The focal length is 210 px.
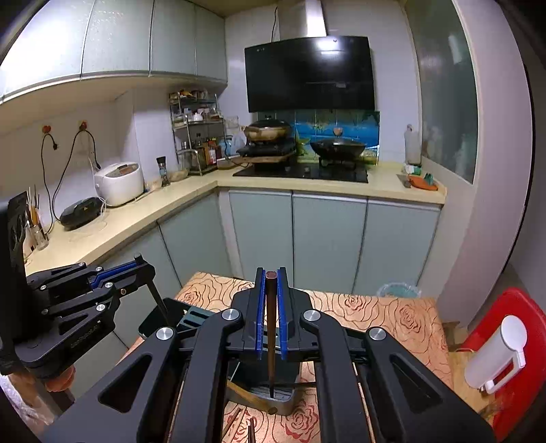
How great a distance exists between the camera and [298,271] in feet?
3.958

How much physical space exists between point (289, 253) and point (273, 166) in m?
0.533

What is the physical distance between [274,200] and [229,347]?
1008 mm

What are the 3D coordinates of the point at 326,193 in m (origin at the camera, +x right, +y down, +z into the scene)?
(0.255, -0.139, 0.948)

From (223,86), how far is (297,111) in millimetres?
646

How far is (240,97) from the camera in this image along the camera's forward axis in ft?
4.593

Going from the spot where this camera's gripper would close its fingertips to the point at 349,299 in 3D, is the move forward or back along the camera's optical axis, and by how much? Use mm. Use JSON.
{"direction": "forward", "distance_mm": 312}

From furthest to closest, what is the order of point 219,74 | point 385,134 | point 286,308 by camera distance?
point 219,74, point 385,134, point 286,308

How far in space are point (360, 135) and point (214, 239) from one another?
45.46 inches

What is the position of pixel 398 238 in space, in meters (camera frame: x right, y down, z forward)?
(0.620, 0.070, 0.887)

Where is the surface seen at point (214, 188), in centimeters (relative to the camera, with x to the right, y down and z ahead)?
(-32.0, -19.7, 114.3)

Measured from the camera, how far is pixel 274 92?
3.919ft

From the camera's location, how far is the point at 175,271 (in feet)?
3.012

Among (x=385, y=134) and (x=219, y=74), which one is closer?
(x=385, y=134)

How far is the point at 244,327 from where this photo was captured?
0.076 m

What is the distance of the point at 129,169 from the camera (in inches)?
35.16

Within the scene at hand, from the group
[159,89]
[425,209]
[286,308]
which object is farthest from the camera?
[159,89]

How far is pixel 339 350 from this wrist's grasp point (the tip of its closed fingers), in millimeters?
74

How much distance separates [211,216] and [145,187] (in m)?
0.444

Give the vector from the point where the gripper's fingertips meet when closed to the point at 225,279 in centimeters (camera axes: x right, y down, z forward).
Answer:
(-12.3, 11.5, 41.5)

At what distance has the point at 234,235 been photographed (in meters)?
1.271

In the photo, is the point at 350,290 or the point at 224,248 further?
the point at 224,248

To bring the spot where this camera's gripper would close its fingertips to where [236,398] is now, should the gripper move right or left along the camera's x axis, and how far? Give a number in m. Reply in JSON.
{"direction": "left", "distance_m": 0.050}

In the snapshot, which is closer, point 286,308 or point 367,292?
point 286,308

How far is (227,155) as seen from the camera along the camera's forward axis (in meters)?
1.389

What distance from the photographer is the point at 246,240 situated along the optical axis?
1.251m

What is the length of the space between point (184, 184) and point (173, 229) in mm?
346
